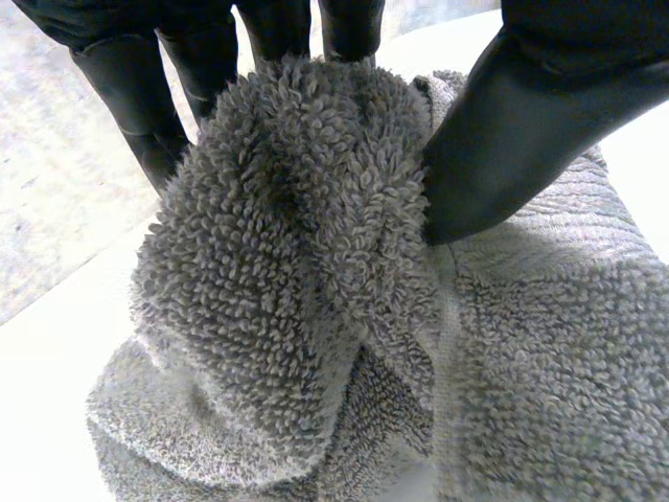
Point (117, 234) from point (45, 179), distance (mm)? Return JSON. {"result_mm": 129}
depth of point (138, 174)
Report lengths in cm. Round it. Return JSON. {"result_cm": 68}
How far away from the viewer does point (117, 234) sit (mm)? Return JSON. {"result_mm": 683}
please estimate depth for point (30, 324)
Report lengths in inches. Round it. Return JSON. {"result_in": 23}
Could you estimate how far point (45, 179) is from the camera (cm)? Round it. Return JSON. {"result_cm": 61}
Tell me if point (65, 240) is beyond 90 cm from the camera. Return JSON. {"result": false}
